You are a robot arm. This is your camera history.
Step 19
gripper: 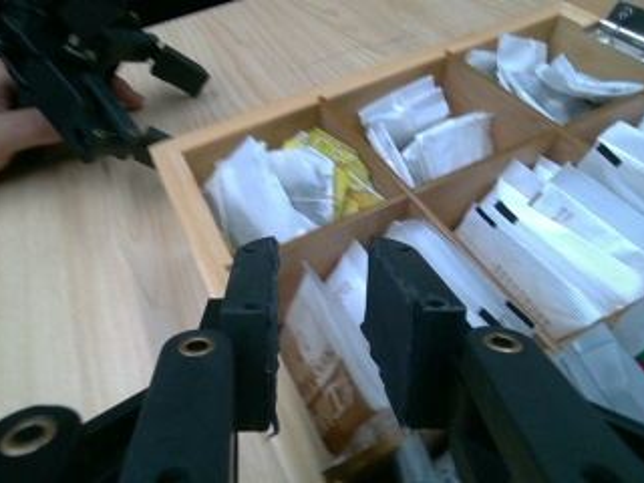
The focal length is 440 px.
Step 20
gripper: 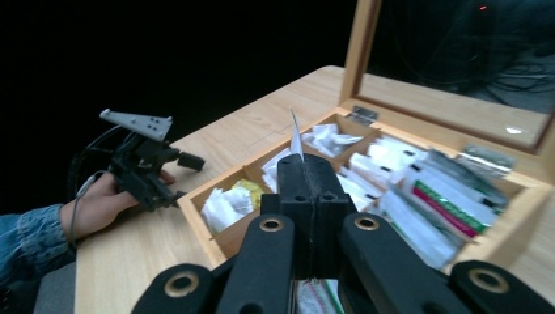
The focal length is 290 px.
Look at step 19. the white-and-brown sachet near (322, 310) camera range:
14.6 cm
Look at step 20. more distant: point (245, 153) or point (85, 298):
Point (245, 153)
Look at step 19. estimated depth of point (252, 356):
7.3 cm
